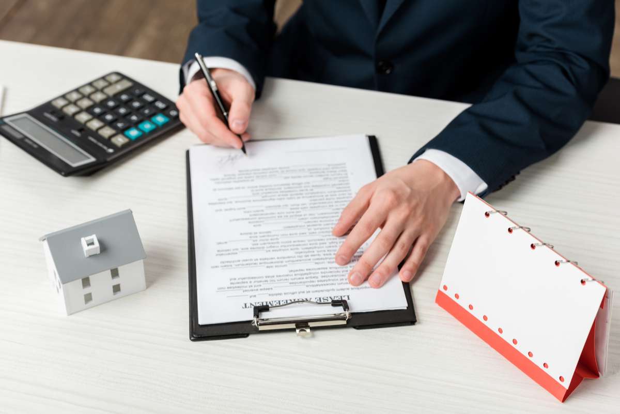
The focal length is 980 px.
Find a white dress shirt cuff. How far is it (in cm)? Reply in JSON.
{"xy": [219, 64], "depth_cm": 124.4}
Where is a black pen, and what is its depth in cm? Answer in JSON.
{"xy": [216, 95], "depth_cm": 116.9}
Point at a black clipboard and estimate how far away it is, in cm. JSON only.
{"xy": [250, 323], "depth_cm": 96.4}
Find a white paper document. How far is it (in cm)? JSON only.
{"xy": [278, 228], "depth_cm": 105.6}
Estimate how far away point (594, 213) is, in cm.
110.2
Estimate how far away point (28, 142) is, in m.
1.125
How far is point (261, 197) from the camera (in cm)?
109.2
